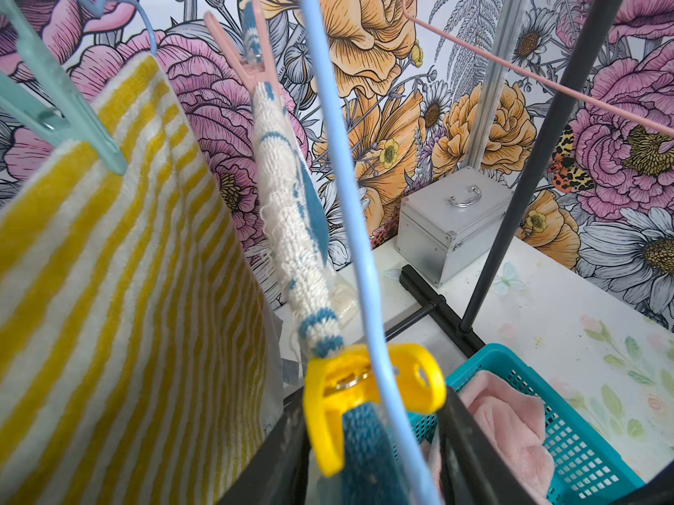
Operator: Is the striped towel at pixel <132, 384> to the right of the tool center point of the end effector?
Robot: No
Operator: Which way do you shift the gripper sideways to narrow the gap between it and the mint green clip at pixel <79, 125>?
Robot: Left
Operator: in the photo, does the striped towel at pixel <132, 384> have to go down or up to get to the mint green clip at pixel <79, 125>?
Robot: Up
